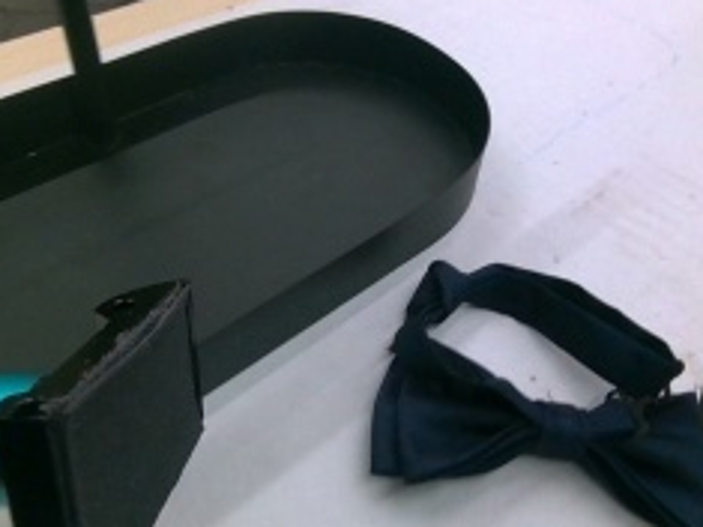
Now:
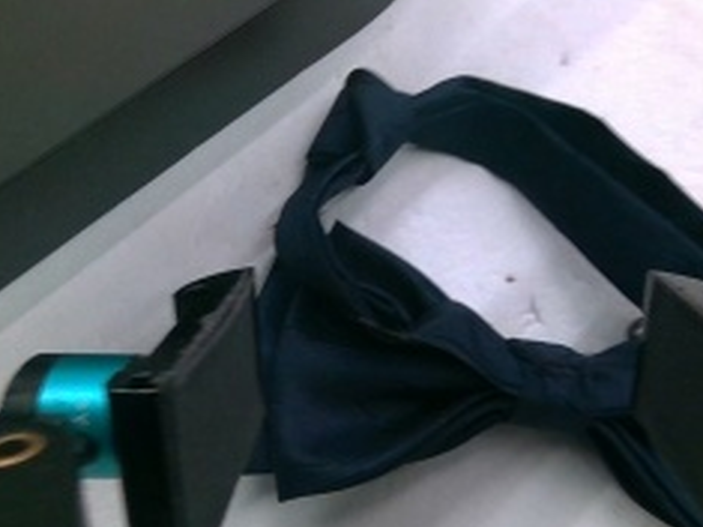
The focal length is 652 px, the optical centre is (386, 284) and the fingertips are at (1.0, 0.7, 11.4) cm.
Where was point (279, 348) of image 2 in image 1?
[398, 404]
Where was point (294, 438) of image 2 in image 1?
[409, 446]
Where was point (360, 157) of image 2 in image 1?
[440, 304]
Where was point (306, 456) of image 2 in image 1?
[414, 455]
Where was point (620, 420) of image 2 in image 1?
[614, 448]
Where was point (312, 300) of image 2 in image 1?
[417, 378]
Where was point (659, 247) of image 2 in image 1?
[621, 352]
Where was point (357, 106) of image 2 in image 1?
[437, 278]
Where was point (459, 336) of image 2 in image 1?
[505, 390]
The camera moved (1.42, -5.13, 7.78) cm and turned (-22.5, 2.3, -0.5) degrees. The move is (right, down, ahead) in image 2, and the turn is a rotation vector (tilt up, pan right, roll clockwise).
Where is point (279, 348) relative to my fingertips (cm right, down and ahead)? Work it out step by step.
Match in image 1: (398, 404)
Lens distortion: small
With the camera's turn undone = (398, 404) rotated by (22.5, -2.3, 0.5) degrees = (372, 145)
Parallax in y = 145 - 348 = -203 px
Pixels from centre = 145 - 284 = -139 px
Depth = (focal length × move down - pixels from centre × move ahead) / parallax = (652 × (-5.13) - (-139) × 7.78) / (-203) = (-3344.76 - (-1081.42)) / (-203) = -2263.34 / (-203) = 11.1 cm
Right of the camera = (x - centre x) × depth / focal length = (279 - 386) × 11.1 / 652 = -1.8 cm
Down from the camera = (y - centre y) × depth / focal length = (348 - 284) × 11.1 / 652 = 1.1 cm
From the fingertips = (right, down, depth) - fingertips = (-1.8, 1.1, 11.1) - (1.0, 0.7, 11.4) = (-2.8, 0.4, -0.3) cm
Is that point where the fingertips would close? maybe
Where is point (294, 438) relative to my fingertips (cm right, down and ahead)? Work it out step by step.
Match in image 1: (409, 446)
Lens distortion: small
With the camera's turn undone = (409, 446) rotated by (22.5, -2.3, 0.5) degrees = (382, 186)
Parallax in y = 186 - 438 = -252 px
Pixels from centre = 186 - 284 = -98 px
Depth = (focal length × move down - pixels from centre × move ahead) / parallax = (652 × (-5.13) - (-98) × 7.78) / (-252) = (-3344.76 - (-762.44)) / (-252) = -2582.32 / (-252) = 10.2 cm
Right of the camera = (x - centre x) × depth / focal length = (294 - 386) × 10.2 / 652 = -1.4 cm
Down from the camera = (y - centre y) × depth / focal length = (438 - 284) × 10.2 / 652 = 2.4 cm
From the fingertips = (right, down, depth) - fingertips = (-1.4, 2.4, 10.2) - (1.0, 0.7, 11.4) = (-2.4, 1.7, -1.2) cm
Is that point where the fingertips would close? maybe
